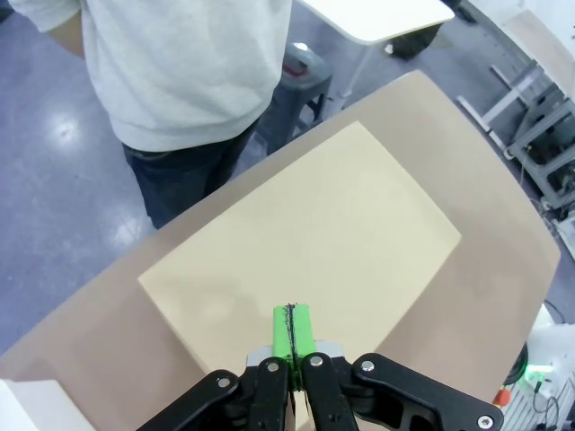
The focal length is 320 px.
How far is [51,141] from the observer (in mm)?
1297

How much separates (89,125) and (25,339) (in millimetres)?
1427

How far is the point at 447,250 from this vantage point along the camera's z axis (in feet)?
1.297

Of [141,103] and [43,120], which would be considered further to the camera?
[43,120]

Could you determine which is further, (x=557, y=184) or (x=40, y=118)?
(x=557, y=184)

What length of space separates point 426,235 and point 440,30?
3017 mm

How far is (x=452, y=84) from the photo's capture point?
2133 millimetres

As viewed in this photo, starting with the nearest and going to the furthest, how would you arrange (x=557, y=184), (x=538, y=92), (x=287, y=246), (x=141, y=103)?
(x=287, y=246)
(x=141, y=103)
(x=557, y=184)
(x=538, y=92)

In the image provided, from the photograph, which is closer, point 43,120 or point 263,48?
point 263,48

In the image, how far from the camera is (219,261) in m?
0.328

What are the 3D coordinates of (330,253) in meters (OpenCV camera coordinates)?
(0.040, 0.023, 0.359)

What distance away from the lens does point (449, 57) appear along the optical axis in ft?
7.453

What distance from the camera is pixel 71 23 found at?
31.3 cm

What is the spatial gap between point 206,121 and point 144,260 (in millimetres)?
248

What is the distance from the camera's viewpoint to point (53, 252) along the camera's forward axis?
1.165m

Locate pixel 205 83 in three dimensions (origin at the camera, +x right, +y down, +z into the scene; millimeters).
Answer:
(-129, -217, 425)

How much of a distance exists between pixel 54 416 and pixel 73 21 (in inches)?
20.16

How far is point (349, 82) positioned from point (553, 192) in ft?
6.157

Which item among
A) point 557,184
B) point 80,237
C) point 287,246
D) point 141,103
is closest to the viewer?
point 287,246

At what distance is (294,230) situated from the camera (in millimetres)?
357

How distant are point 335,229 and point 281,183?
0.081 metres

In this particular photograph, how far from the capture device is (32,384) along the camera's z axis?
258 millimetres

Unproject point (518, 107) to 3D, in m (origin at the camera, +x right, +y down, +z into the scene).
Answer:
(2.063, -1.151, 2.327)
